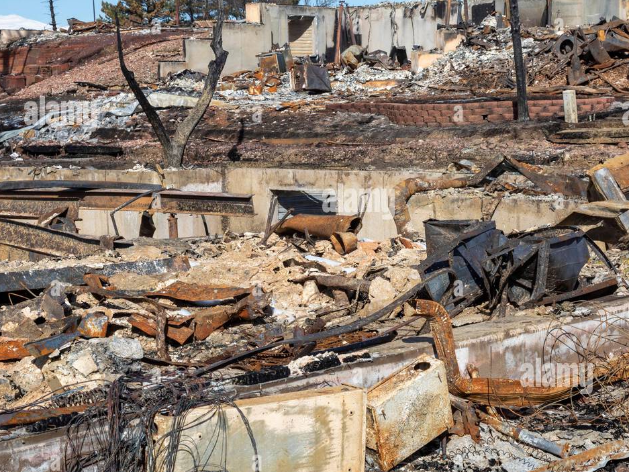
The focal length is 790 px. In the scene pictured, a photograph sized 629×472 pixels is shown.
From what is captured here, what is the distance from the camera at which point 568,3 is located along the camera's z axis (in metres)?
23.9

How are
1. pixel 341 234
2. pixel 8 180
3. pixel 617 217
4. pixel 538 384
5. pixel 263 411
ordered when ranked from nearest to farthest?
pixel 263 411
pixel 538 384
pixel 617 217
pixel 341 234
pixel 8 180

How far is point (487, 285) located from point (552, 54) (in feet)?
49.6

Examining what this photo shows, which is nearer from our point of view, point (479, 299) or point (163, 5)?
point (479, 299)

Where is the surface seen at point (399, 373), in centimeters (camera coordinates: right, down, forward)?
(53, 86, 493)

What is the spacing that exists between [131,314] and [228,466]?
2.60m

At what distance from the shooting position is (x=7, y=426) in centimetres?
444

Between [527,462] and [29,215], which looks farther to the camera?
[29,215]

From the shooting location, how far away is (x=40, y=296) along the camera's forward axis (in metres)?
6.99

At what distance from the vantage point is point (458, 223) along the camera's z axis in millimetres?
7378

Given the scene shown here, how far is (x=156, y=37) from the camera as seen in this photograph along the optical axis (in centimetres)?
2912

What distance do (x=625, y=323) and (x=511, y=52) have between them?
17.0 meters

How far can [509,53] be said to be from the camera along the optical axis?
2168 cm

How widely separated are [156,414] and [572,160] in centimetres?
923

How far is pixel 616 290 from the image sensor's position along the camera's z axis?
21.1 feet

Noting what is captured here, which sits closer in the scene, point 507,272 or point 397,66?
point 507,272

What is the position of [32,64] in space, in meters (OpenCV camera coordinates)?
(-9.65, -5.87, 27.77)

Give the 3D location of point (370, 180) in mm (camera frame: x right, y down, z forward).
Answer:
(766, -766, 10878)

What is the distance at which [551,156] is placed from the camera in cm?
1231

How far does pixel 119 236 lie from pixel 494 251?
490cm

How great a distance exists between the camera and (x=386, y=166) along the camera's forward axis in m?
13.2

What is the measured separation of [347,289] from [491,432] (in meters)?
2.30

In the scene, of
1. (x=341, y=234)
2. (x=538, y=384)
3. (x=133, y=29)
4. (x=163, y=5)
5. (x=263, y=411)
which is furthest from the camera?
(x=163, y=5)
